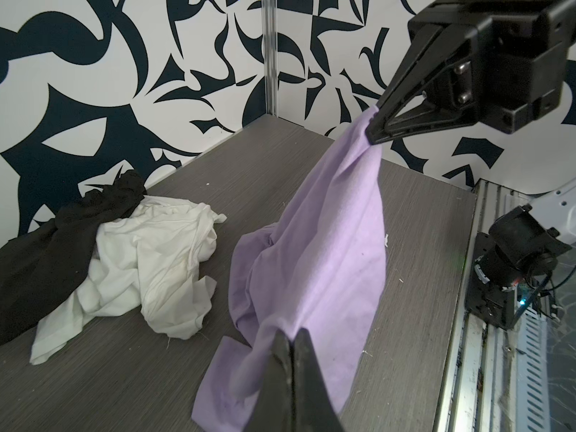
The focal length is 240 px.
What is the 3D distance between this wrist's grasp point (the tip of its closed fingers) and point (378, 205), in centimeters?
10.0

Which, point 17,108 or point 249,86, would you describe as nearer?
point 17,108

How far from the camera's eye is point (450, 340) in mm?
407

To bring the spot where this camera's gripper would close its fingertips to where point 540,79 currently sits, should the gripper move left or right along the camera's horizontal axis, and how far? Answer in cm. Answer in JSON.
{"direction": "right", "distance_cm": 14.6}

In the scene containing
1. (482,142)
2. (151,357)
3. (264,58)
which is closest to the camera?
(151,357)

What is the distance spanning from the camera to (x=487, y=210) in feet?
1.95

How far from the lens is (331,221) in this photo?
12.9 cm

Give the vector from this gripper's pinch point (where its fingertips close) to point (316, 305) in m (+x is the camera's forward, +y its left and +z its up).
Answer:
(0.002, -0.012, 0.014)

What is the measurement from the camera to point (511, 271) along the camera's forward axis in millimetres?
416

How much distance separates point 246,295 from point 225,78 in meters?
0.61

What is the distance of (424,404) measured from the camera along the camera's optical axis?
0.35 m

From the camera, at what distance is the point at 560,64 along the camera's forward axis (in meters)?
0.13

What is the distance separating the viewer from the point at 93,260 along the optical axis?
15.71 inches

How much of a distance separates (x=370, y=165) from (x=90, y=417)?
0.46m

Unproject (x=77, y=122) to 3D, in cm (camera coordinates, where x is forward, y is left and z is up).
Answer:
(47.8, 42.1, 17.5)

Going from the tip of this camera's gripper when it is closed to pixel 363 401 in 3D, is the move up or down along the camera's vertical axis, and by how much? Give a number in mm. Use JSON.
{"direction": "down", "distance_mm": 198}

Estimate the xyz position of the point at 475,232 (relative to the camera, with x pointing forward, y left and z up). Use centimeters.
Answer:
(54.6, -42.8, -3.5)

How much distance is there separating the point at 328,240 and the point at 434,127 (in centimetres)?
13.8

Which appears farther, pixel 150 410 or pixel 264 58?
pixel 264 58

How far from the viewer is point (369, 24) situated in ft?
2.00

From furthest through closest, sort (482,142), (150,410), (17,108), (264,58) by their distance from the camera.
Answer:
(264,58)
(482,142)
(17,108)
(150,410)

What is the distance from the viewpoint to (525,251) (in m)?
0.38

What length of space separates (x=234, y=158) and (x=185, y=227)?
1.034ft

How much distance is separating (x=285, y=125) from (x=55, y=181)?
24.75 inches

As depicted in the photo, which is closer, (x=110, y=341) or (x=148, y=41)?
(x=110, y=341)

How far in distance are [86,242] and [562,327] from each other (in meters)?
0.81

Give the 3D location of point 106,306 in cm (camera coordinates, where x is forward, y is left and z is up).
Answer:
(37.3, 27.6, -12.7)
